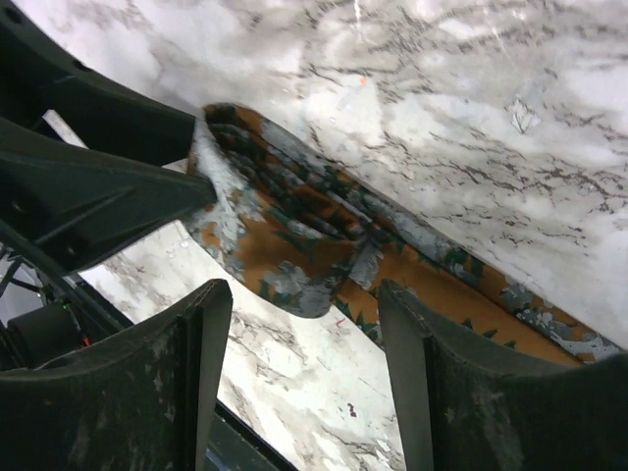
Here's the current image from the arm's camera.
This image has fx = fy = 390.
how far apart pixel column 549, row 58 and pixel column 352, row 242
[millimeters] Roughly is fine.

95

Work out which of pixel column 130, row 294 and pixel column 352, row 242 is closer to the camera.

pixel column 352, row 242

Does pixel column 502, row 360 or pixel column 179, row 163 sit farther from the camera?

pixel column 179, row 163

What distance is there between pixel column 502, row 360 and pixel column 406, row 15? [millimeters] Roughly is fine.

132

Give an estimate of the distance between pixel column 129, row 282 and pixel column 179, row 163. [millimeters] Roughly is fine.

167

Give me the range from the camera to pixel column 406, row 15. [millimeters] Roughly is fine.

146

